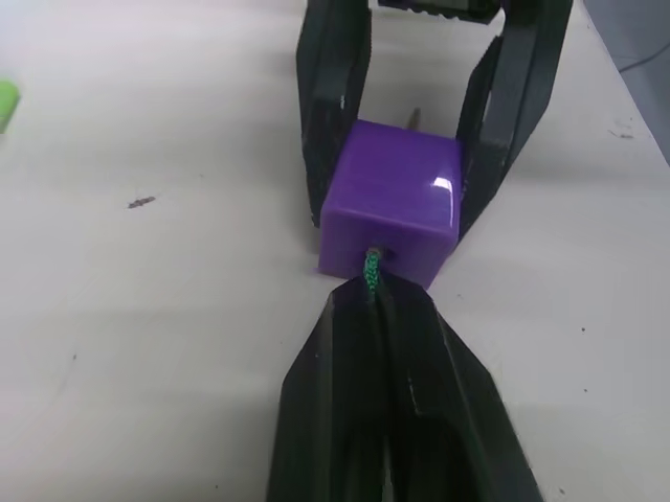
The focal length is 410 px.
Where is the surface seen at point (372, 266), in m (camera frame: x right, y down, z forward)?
(0.008, 0.004, 0.095)

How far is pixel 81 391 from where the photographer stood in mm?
94

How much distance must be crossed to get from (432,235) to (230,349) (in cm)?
5.5

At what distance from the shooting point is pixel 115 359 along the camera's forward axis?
0.098 metres

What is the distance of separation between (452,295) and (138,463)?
0.083m

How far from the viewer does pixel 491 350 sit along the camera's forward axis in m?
0.102

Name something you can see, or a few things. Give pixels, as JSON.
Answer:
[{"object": "lace", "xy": [370, 271]}]

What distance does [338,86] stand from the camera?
0.321 ft

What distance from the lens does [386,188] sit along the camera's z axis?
0.307ft

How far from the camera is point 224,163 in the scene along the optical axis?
0.128 meters

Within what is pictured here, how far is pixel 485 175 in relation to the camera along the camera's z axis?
0.095 metres

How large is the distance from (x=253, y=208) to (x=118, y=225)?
39 millimetres

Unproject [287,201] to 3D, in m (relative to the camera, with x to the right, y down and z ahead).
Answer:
(-0.014, -0.014, 0.121)

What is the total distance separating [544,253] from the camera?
0.115 meters

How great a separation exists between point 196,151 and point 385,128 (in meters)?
0.063
